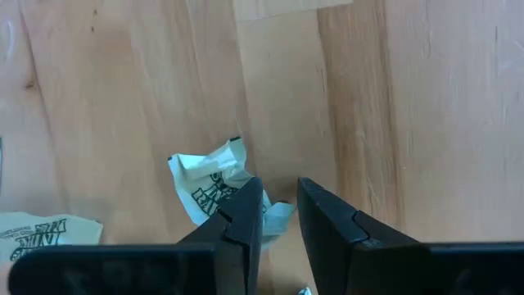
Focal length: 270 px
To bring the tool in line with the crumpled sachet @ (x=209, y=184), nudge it left.
